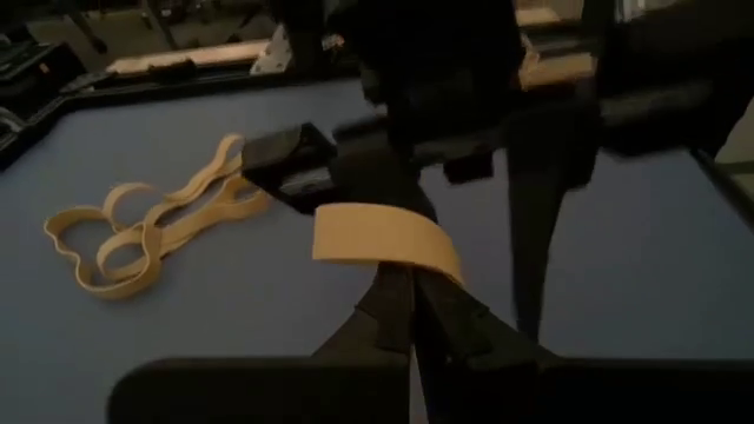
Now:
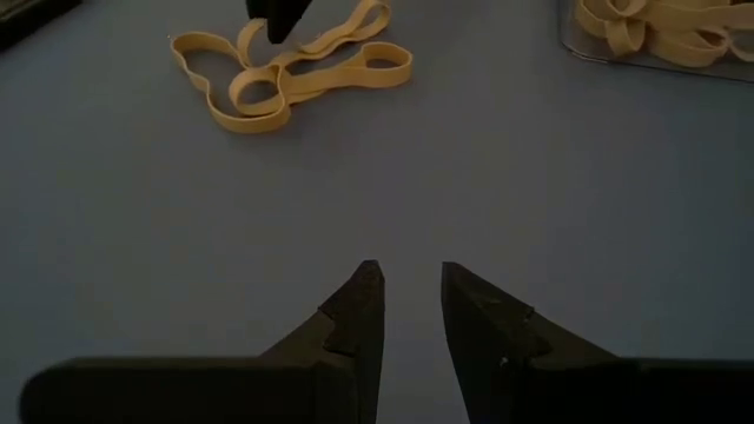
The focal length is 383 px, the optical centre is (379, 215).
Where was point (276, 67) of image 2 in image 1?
[141, 226]
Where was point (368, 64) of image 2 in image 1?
[235, 195]
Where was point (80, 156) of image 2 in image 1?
out of view
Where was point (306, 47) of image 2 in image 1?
[176, 194]
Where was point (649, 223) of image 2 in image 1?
[497, 282]
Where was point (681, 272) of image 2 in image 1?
hidden
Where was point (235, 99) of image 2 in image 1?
[102, 269]
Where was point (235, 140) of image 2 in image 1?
[107, 309]
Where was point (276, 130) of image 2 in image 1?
[148, 286]
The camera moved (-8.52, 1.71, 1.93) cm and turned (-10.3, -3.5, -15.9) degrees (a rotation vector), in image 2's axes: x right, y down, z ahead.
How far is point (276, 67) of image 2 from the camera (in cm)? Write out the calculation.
Match in image 1: (141, 226)
Lens distortion: small
With the camera's turn undone = (141, 226) rotated by (10.3, 3.5, 15.9) degrees = (182, 96)
Disparity in x = 182 - 276 = -94 px
Pixels from centre = 182 - 379 = -197 px
Depth = (focal length · move right - pixels from centre · move ahead) / disparity = (383 · (-8.52) - (-197) · 1.93) / (-94) = (-3263.16 - (-380.21)) / (-94) = -2882.95 / (-94) = 30.7 cm
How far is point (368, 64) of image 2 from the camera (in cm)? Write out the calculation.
Match in image 1: (235, 195)
Lens distortion: small
With the camera's turn undone = (235, 195) rotated by (10.3, 3.5, 15.9) degrees = (277, 90)
Disparity in x = 277 - 368 = -91 px
Pixels from centre = 277 - 379 = -102 px
Depth = (focal length · move right - pixels from centre · move ahead) / disparity = (383 · (-8.52) - (-102) · 1.93) / (-91) = (-3263.16 - (-196.86)) / (-91) = -3066.3 / (-91) = 33.7 cm
